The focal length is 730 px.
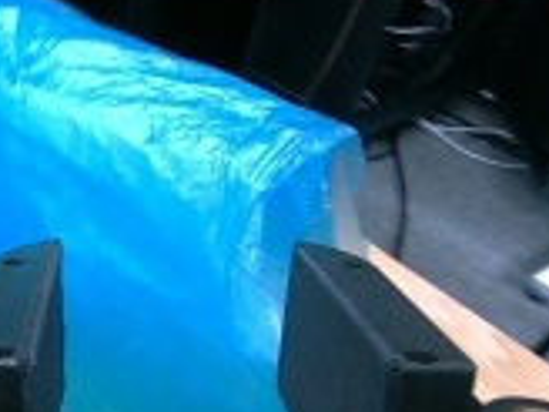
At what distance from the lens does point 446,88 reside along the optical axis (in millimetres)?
2113

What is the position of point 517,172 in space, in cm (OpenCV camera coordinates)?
(59.2, -7.8, 203.9)

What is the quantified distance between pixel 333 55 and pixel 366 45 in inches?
3.18

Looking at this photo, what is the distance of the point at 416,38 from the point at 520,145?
362 millimetres

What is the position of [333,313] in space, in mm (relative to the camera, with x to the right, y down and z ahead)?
(7, 13, 89)

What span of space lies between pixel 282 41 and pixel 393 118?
0.404 metres

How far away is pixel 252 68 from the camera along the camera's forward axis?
5.777 ft

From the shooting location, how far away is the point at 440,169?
1966mm

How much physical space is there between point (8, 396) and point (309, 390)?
4.2 cm

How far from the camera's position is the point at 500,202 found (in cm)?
189.6

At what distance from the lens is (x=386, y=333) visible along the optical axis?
0.081 m

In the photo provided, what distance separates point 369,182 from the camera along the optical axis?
184.2 centimetres

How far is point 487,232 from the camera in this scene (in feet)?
5.815

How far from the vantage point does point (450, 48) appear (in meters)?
2.059

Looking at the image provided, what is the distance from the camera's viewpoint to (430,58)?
80.48 inches

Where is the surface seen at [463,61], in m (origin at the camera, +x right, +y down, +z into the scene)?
(0.478, -0.374, 2.127)

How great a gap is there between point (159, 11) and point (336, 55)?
1.311ft

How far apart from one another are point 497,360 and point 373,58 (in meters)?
1.335
